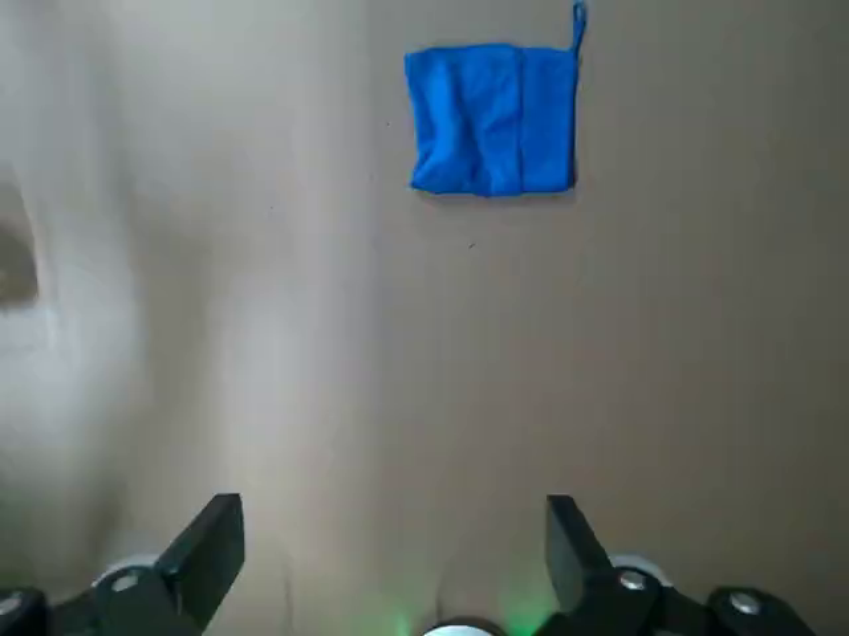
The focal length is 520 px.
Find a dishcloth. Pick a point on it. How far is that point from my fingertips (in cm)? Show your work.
Where the fingertips would meet: at (398, 500), depth ~ 15.6 cm
Dishcloth: at (491, 118), depth ~ 53.1 cm
Ahead = object depth - fingertip depth = 53.1 - 15.6 = 37.5 cm
Right of the fingertips ~ 7.6 cm
Down from the fingertips ~ -26.4 cm
Straight-line distance = sqrt(ahead**2 + right**2 + down**2) = sqrt(37.5**2 + 7.6**2 + (-26.4)**2) = 46.5 cm
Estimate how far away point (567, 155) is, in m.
0.54
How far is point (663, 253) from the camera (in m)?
0.57
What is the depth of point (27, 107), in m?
0.55
